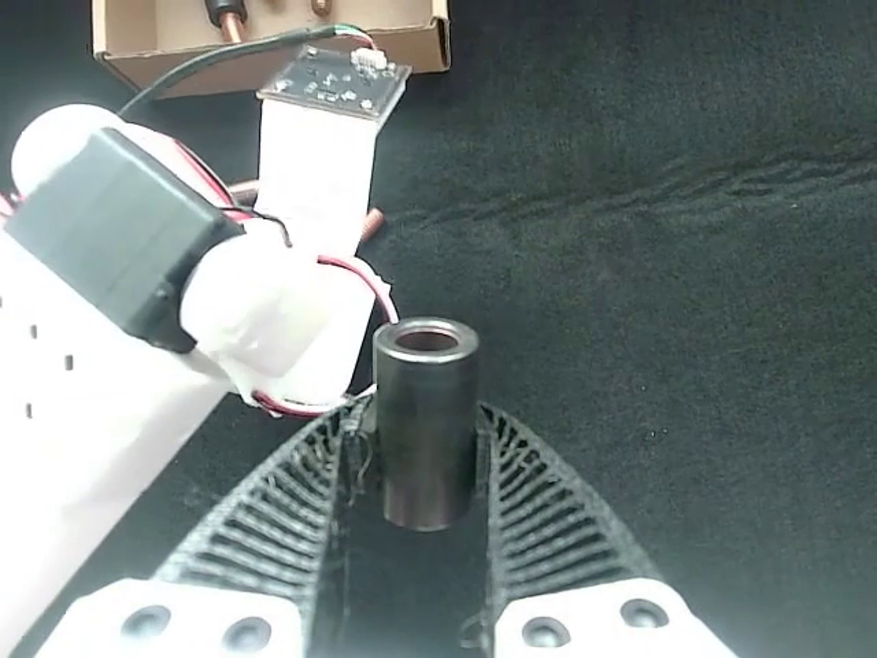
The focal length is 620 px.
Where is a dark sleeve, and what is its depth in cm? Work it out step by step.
Pixel: (426, 398)
Endpoints: (426, 317), (426, 531)
Size in pixels = 531 - 317 = 214 px
Actual size: about 4.1 cm
Depth = focal length * actual size / size in pixels = 620 * 4.1 / 214 = 11.9 cm
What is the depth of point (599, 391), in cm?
27.9
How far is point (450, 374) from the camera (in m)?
0.108
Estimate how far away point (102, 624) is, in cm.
7.2
